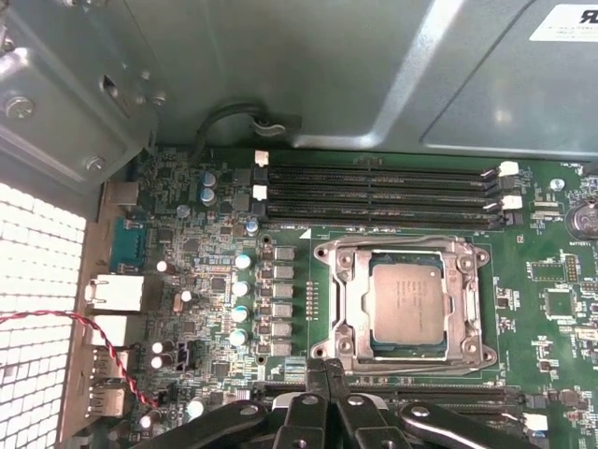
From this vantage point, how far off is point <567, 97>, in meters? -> ~0.169 meters
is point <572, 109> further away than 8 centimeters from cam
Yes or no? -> yes
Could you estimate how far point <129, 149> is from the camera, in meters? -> ~0.164 meters
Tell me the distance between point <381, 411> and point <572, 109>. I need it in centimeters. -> ~17.2 centimeters
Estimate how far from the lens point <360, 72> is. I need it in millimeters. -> ~162 millimeters
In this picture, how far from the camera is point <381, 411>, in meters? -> ~0.106 meters
